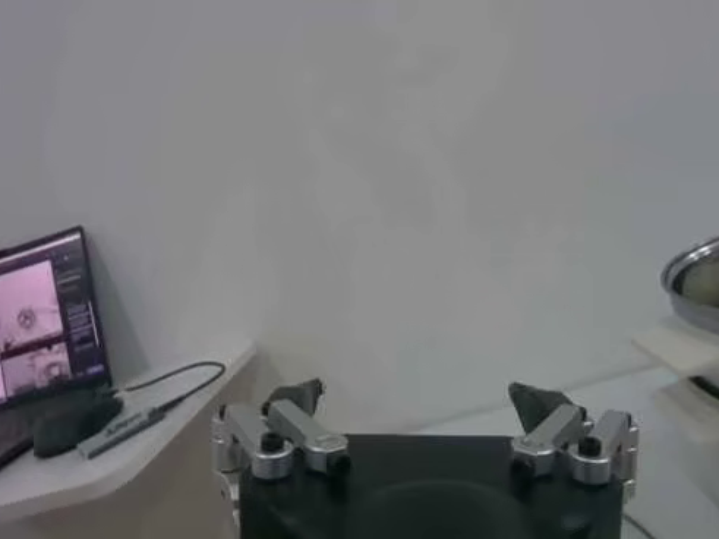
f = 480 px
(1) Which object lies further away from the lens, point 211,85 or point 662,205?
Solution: point 211,85
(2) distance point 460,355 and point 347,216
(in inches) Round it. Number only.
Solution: 11
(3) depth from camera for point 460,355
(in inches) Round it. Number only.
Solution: 28
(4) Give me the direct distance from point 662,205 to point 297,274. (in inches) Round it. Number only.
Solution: 21
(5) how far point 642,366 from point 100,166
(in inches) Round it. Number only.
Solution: 34
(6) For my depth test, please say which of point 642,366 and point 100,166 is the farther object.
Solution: point 100,166
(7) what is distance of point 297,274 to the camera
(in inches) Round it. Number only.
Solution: 29
